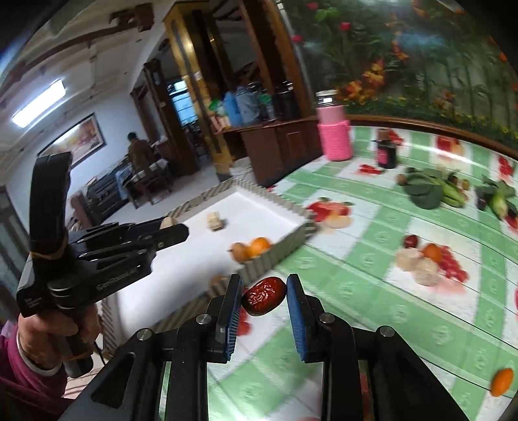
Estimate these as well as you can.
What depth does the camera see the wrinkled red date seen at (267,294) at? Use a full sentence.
The wrinkled red date seen at (267,294) is at a depth of 0.112 m.

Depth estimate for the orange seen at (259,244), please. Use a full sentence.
The orange seen at (259,244) appears at a camera distance of 0.254 m.

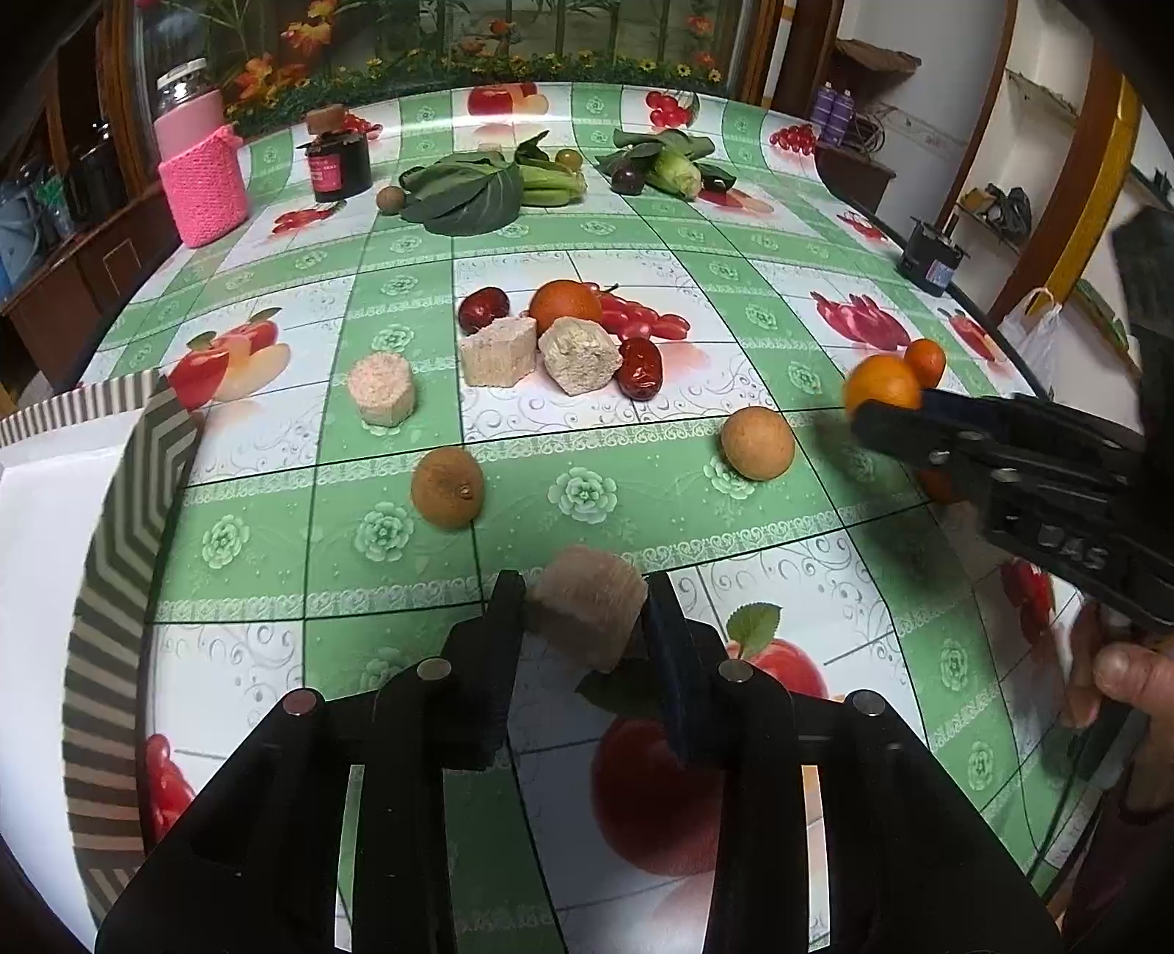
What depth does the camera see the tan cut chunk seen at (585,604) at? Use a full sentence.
The tan cut chunk seen at (585,604) is at a depth of 0.102 m.

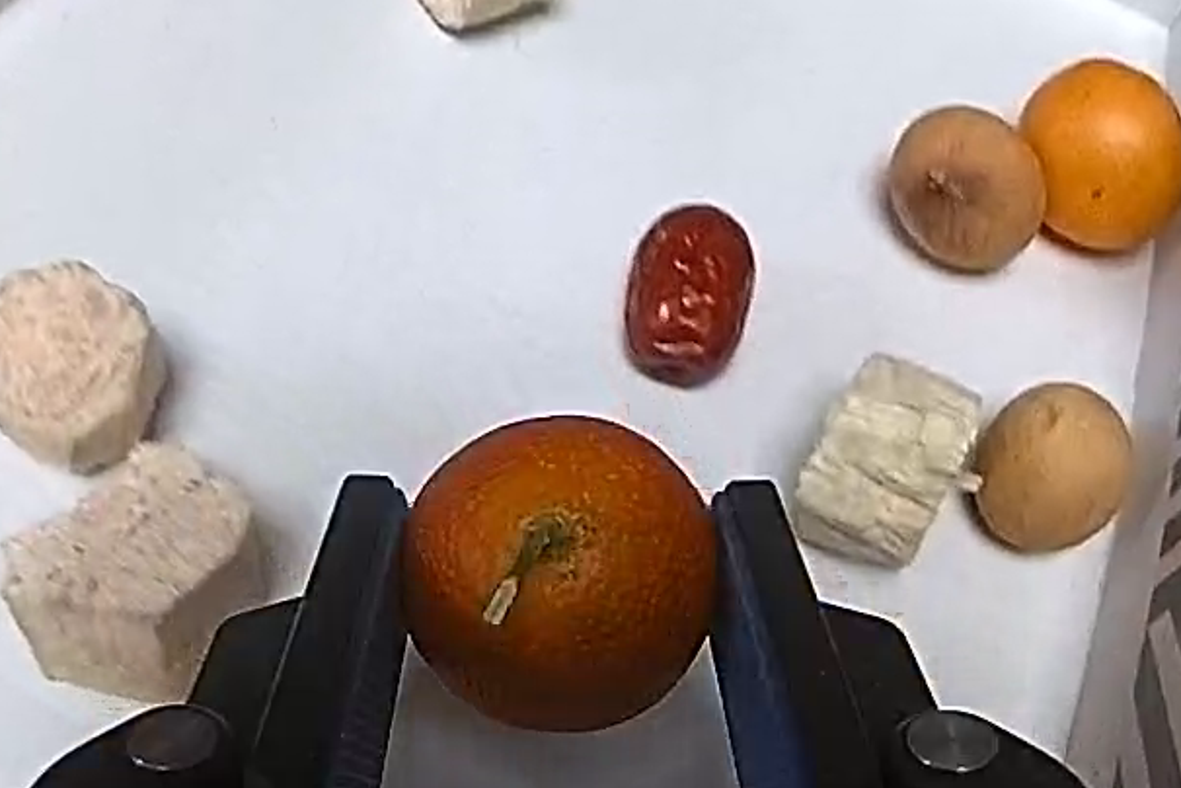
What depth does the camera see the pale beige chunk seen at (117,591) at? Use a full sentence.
The pale beige chunk seen at (117,591) is at a depth of 0.130 m.

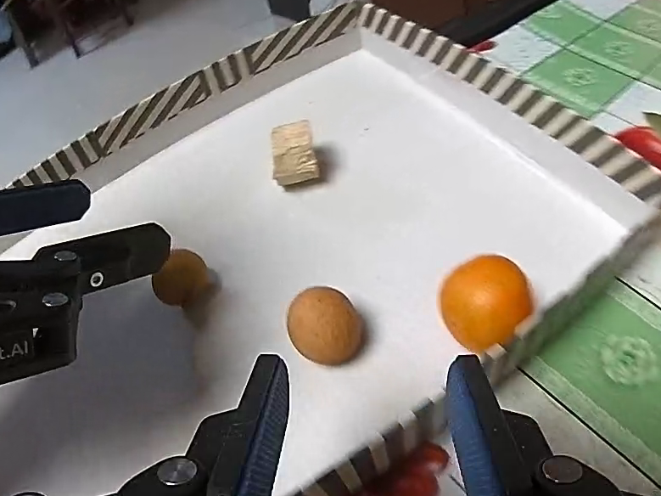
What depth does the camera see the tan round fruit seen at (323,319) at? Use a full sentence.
The tan round fruit seen at (323,319) is at a depth of 0.179 m.

